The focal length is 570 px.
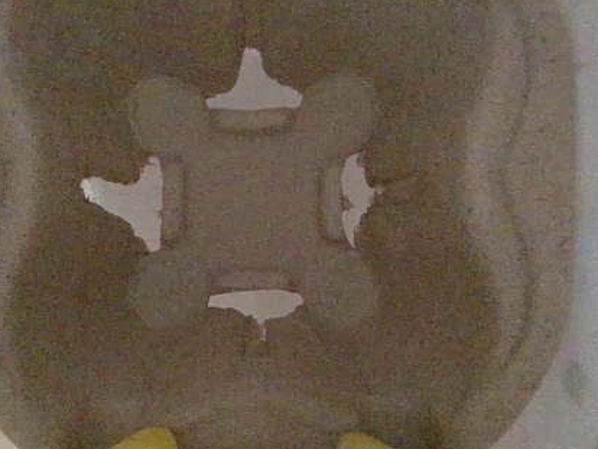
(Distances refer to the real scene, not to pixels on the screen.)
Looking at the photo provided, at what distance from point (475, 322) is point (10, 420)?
80mm

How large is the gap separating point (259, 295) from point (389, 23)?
0.062 metres

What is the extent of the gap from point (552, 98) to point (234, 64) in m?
0.063

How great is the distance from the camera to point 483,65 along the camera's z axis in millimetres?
103

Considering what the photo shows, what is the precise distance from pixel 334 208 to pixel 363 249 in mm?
11

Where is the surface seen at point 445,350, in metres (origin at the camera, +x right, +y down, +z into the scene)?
(0.027, 0.023, 0.105)

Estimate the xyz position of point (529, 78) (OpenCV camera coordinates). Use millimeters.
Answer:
(38, -24, 100)

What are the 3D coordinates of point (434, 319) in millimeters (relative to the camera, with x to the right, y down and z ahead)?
(25, 18, 109)

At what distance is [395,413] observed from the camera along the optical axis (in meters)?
0.099

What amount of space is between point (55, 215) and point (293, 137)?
0.055 m

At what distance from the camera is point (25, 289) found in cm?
9.2

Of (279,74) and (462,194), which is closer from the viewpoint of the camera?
(462,194)

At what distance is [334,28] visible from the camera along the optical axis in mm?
118

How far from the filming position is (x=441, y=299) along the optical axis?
108 millimetres

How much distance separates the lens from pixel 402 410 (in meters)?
0.099

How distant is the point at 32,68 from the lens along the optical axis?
0.317 feet

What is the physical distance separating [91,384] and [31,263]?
2.4 cm

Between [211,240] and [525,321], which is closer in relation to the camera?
[525,321]

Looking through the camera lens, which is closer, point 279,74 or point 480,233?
point 480,233

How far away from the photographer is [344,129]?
5.10 inches

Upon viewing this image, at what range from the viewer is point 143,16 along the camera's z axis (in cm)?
11.1
